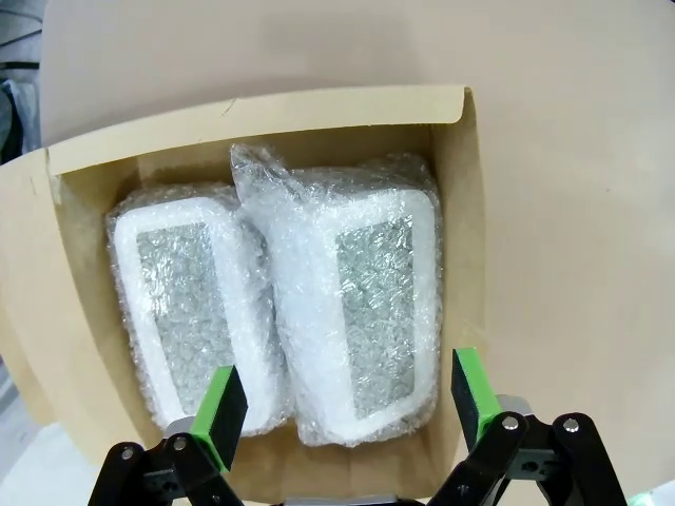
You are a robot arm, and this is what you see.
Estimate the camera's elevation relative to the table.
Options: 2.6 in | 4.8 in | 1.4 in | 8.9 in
8.9 in
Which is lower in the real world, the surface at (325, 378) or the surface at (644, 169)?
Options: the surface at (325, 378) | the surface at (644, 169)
the surface at (644, 169)
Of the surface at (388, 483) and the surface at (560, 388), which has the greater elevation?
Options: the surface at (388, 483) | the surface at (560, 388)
the surface at (388, 483)
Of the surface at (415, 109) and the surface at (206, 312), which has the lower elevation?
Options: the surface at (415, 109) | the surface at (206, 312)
the surface at (206, 312)
